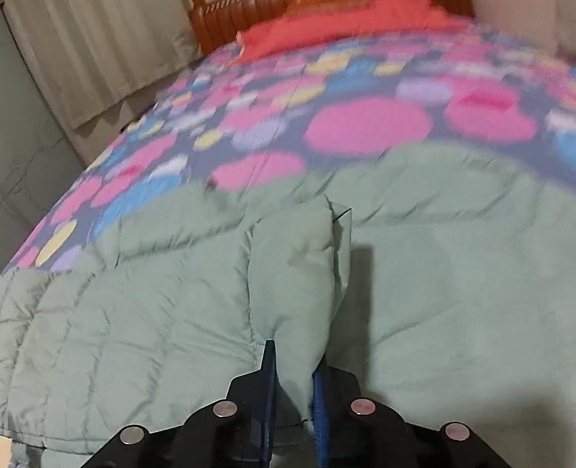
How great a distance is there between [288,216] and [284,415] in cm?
9.2

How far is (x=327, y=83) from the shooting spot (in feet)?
1.720

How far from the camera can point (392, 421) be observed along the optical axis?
65 millimetres

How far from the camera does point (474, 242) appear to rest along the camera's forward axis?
0.539ft

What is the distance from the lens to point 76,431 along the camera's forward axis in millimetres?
129

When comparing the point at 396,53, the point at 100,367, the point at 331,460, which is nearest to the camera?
the point at 331,460

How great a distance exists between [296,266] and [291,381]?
0.159 feet

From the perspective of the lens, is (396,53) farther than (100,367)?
Yes

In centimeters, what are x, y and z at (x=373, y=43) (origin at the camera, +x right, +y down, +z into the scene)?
(25.4, -59.7, 78.4)

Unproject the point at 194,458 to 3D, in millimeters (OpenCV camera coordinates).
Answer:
(-21, 49, 52)

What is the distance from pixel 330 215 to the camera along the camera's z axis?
5.67 inches

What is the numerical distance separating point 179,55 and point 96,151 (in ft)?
3.618

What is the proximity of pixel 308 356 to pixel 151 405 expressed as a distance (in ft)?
0.348

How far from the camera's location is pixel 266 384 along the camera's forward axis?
8.7cm

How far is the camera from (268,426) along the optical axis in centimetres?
6.9

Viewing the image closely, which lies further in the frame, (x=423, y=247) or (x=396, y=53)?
(x=396, y=53)

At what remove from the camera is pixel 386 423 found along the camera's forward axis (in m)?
0.065

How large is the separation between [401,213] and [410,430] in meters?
0.155

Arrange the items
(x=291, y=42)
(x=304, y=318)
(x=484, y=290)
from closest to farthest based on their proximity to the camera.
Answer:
(x=304, y=318) < (x=484, y=290) < (x=291, y=42)

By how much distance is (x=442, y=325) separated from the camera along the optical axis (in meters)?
0.134

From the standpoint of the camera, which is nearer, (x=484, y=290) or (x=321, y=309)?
(x=321, y=309)

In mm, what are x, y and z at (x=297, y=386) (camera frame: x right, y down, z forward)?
(3, 52, 95)

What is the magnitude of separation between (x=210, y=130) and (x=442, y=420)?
52.6 centimetres
